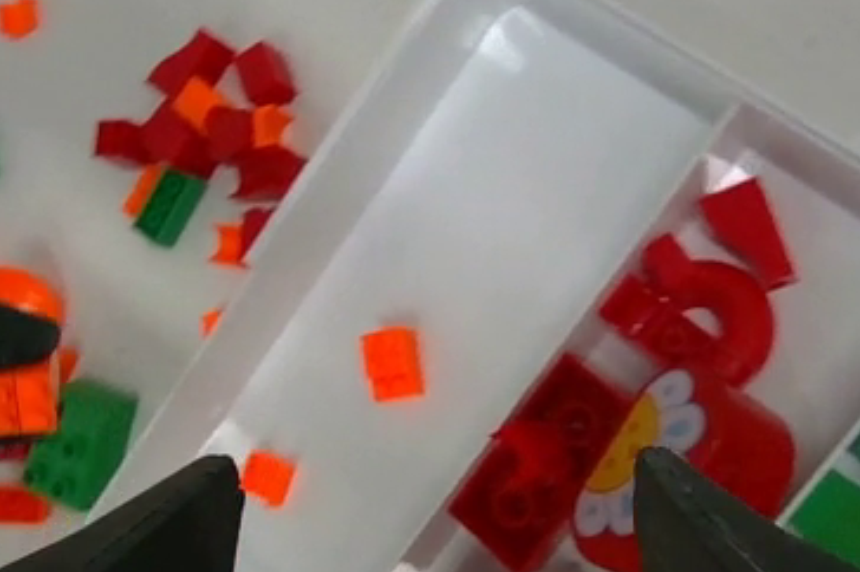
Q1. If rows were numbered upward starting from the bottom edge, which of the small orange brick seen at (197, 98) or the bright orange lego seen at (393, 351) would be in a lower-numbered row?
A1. the bright orange lego

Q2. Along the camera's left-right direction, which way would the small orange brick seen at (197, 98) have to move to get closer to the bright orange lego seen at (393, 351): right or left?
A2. right

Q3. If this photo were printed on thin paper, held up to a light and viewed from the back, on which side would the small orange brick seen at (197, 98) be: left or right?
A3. right

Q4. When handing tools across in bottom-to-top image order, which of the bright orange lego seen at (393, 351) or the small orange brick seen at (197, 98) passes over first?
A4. the bright orange lego

